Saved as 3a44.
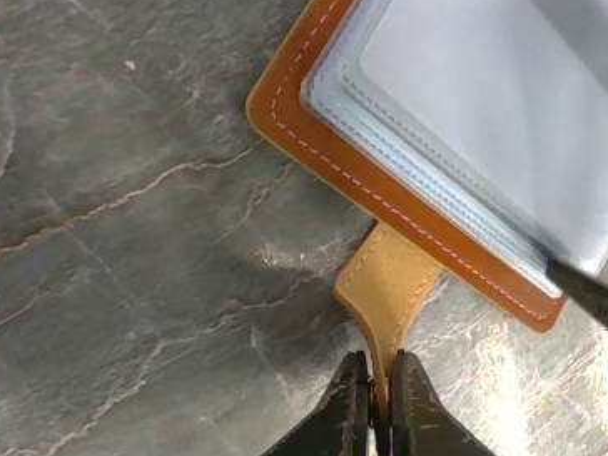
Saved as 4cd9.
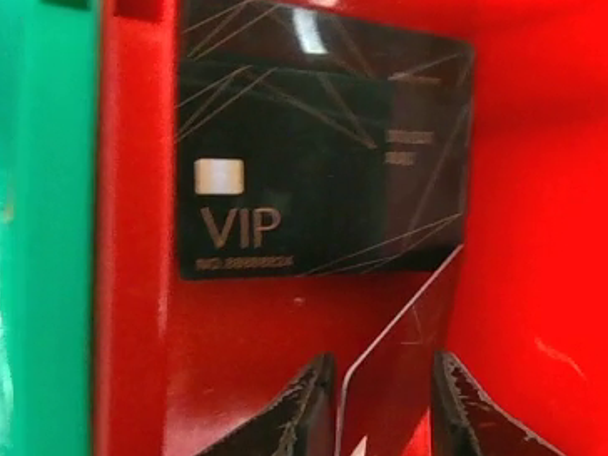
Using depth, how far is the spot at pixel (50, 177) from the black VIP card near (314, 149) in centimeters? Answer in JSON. {"value_cm": 8.9}
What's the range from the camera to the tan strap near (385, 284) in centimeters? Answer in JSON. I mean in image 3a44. {"value_cm": 15.0}
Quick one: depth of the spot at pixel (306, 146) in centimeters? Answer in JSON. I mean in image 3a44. {"value_cm": 13.2}
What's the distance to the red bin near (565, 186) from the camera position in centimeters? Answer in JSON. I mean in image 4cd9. {"value_cm": 16.0}
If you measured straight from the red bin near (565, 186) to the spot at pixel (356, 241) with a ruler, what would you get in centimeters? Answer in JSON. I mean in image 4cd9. {"value_cm": 5.8}
